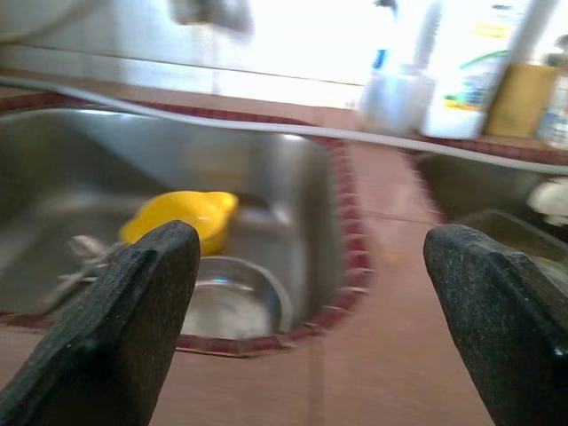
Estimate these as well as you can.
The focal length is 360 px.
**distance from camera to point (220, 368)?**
17.1 cm or so.

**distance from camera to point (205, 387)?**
16.3 cm or so.

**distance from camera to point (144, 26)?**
47.8 cm or so.

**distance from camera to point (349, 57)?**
48.7 cm or so.

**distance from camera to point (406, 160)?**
39.8 cm or so.

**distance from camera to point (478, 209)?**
48.2 cm or so.

